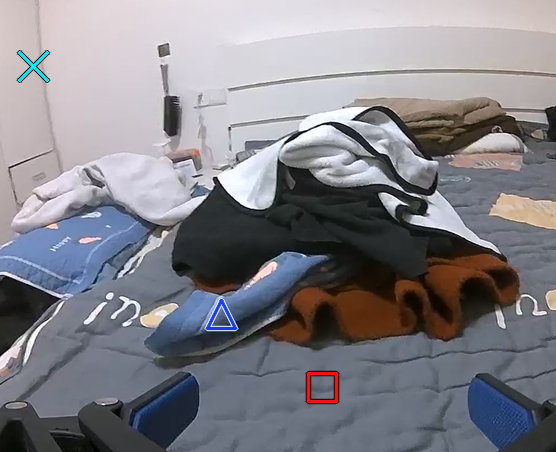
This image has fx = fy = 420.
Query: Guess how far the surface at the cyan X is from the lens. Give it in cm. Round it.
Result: In camera coordinates, the surface at the cyan X has a depth of 194 cm.
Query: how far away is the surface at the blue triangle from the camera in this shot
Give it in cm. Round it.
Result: The surface at the blue triangle is at a depth of 46 cm.
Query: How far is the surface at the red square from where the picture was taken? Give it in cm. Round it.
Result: In camera coordinates, the surface at the red square has a depth of 38 cm.
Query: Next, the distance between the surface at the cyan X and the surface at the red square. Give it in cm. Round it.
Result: As the crow flies, the surface at the cyan X to the surface at the red square is 236 cm.
